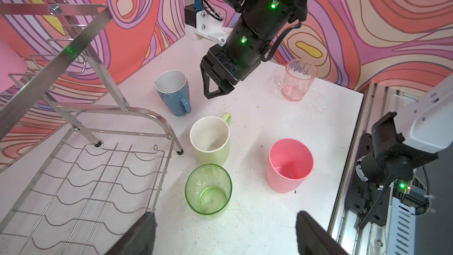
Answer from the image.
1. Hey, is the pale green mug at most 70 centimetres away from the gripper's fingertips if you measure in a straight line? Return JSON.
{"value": true}
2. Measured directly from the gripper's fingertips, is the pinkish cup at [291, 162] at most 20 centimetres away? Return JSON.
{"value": false}
